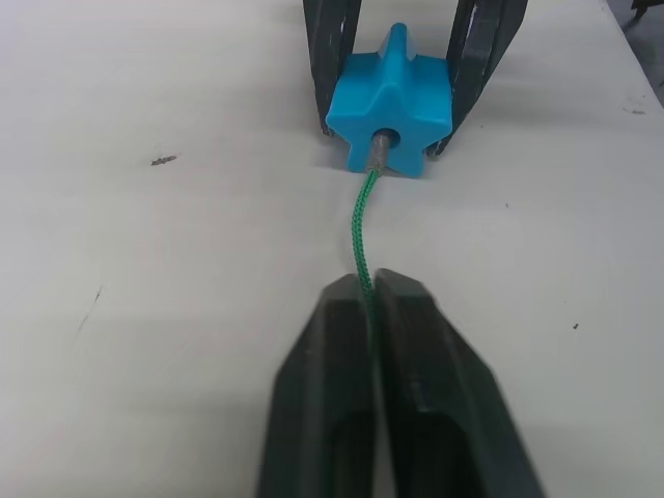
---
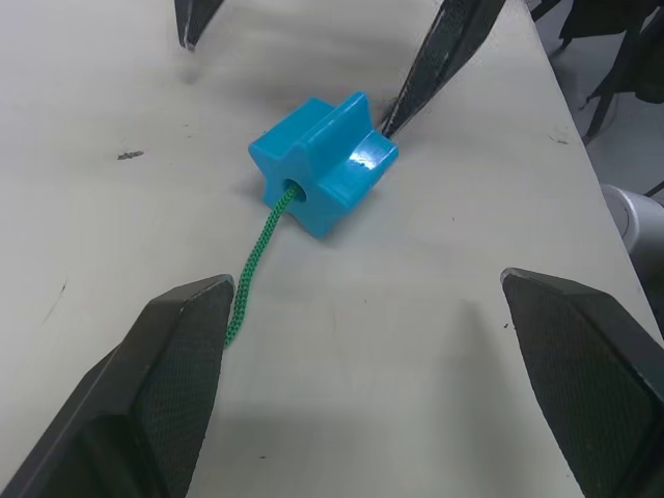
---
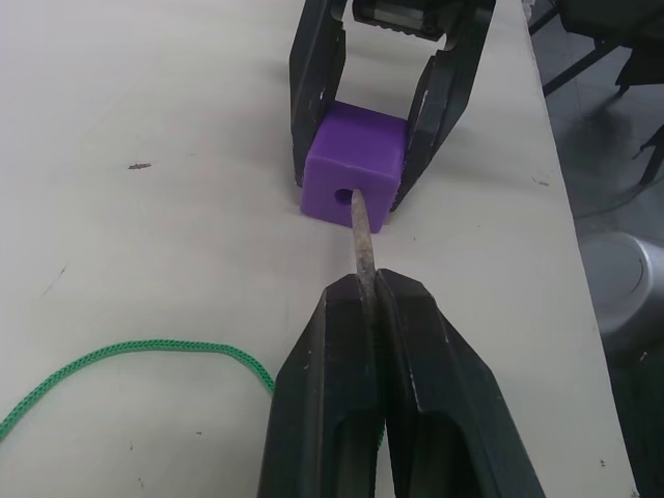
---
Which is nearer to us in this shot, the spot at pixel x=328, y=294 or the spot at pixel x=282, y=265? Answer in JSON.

{"result": "spot at pixel x=328, y=294"}

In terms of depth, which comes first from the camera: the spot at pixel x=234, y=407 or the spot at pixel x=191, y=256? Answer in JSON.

{"result": "spot at pixel x=234, y=407"}

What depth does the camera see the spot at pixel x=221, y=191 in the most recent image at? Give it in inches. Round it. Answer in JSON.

{"result_in": 6}

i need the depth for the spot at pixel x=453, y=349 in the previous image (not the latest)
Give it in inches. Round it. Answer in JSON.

{"result_in": 4}

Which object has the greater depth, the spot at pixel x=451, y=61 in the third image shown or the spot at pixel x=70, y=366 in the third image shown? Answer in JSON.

{"result": "spot at pixel x=451, y=61 in the third image shown"}

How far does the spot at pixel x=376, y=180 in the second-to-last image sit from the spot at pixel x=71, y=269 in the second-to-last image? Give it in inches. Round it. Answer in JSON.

{"result_in": 3}

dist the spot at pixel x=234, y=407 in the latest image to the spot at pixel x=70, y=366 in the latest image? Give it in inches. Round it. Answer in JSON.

{"result_in": 2}

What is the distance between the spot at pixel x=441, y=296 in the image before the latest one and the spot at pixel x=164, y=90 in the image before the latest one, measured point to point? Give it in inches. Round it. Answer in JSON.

{"result_in": 4}

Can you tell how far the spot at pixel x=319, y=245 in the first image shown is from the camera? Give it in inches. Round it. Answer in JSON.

{"result_in": 4}

